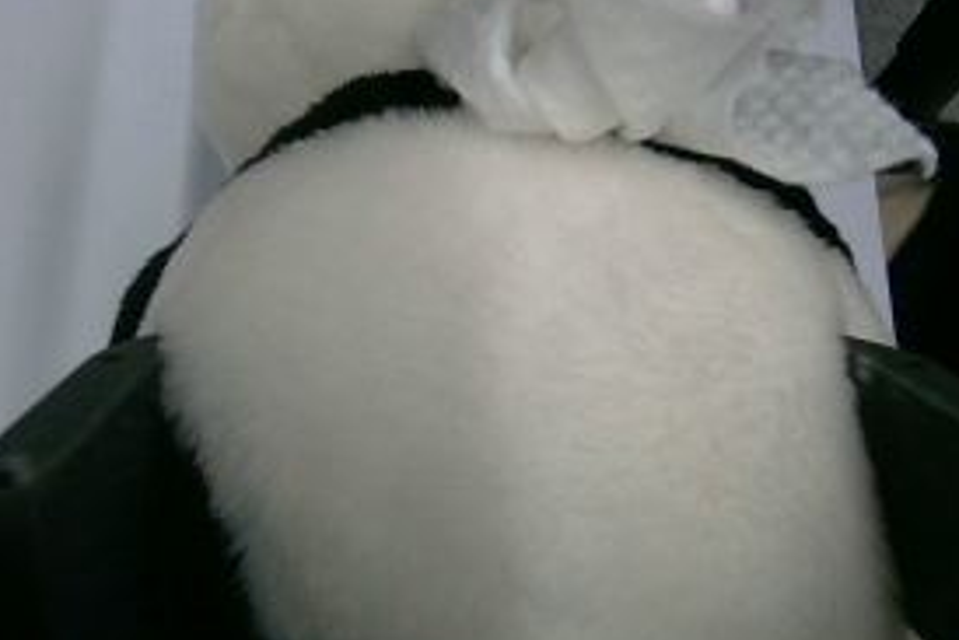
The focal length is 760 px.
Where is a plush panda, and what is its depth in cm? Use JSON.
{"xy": [498, 330], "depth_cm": 8.1}
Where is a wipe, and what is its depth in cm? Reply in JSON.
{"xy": [628, 43], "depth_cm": 8.6}
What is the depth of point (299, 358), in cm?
8.2
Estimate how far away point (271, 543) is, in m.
0.078
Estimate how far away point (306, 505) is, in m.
0.078
